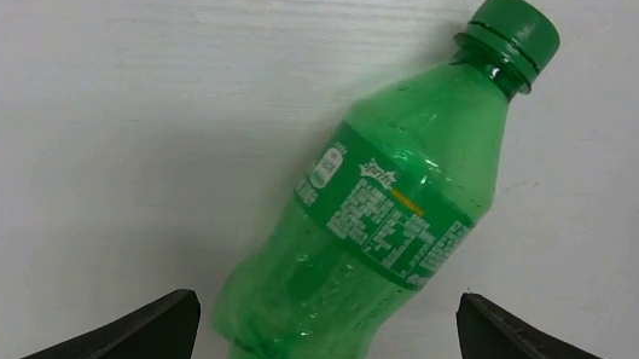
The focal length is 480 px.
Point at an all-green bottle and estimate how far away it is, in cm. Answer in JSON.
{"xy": [401, 184], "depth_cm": 14.3}
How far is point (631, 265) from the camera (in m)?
0.233
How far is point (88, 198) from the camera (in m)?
0.194
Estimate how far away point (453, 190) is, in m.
0.148
